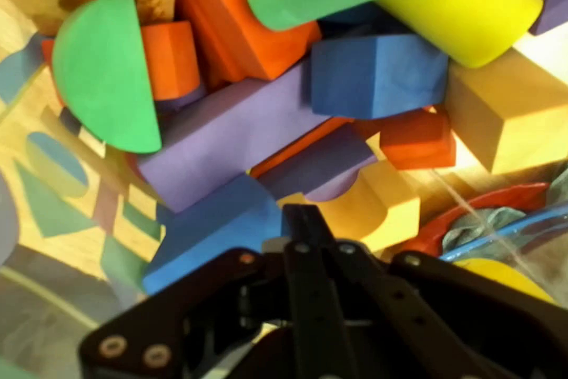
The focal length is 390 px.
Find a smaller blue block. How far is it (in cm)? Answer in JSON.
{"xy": [377, 76], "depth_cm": 18.5}
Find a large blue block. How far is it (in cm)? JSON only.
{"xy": [217, 231], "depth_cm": 19.5}
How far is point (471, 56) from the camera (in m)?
0.188
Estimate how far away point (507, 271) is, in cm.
29.7
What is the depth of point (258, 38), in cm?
19.6
